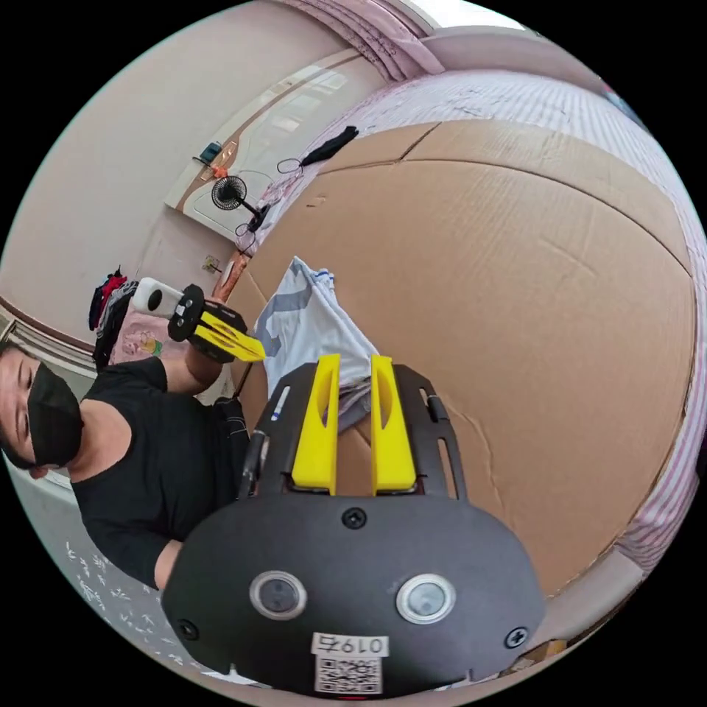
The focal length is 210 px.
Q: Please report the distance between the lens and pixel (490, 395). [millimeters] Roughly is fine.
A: 257
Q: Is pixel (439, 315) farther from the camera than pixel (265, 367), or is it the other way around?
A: pixel (265, 367)
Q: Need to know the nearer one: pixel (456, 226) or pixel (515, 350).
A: pixel (515, 350)
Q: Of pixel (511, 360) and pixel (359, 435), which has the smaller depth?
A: pixel (511, 360)
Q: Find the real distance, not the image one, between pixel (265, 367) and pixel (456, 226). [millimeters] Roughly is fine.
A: 645
